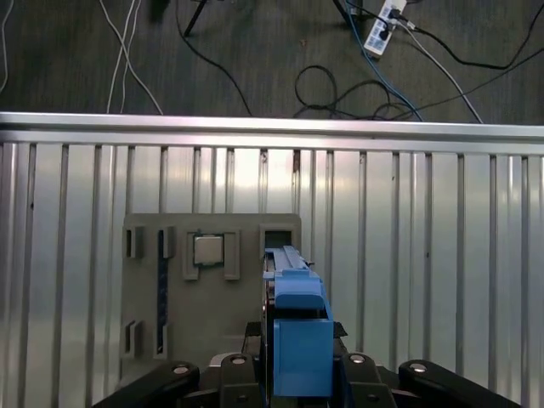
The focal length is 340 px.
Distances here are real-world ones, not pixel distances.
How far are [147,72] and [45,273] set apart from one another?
1.06 meters

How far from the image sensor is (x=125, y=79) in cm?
125.6

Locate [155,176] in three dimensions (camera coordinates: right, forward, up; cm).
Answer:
(-13.7, 40.3, 3.8)

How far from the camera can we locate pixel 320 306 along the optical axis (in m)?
0.12

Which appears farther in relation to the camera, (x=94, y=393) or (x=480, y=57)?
(x=480, y=57)

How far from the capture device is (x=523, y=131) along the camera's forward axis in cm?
40.5

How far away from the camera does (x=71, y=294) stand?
39.7 centimetres

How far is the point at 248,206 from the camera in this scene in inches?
15.83

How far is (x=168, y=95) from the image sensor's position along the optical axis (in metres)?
1.25

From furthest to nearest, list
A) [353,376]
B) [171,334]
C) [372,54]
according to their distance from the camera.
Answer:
[372,54] → [171,334] → [353,376]

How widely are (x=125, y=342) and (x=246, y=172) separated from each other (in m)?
0.23

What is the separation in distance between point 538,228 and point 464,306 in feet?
0.43

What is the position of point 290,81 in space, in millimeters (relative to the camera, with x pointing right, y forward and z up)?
(76, 1255, 472)

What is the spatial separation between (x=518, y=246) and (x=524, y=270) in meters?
0.03

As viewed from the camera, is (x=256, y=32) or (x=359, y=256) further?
(x=256, y=32)

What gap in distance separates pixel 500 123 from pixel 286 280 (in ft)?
4.80

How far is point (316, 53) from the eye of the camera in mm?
1258

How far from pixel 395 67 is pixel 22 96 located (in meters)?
1.41

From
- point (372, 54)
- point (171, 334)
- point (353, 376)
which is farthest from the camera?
point (372, 54)

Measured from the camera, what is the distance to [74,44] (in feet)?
4.14

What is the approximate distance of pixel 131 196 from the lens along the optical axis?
1.330 feet

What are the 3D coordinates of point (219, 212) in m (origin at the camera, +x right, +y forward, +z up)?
(-0.059, 0.395, -0.006)

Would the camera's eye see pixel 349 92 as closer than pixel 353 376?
No
